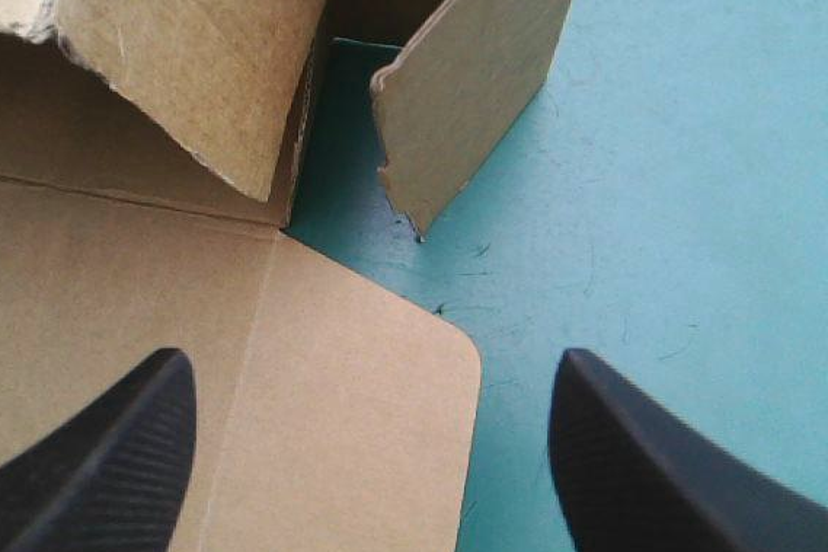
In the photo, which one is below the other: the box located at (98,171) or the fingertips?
the fingertips

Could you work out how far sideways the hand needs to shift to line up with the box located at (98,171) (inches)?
4.9in to the left

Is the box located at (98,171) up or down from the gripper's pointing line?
down

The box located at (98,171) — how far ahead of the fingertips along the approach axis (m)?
0.217m

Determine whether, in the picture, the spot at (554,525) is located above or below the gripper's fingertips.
below

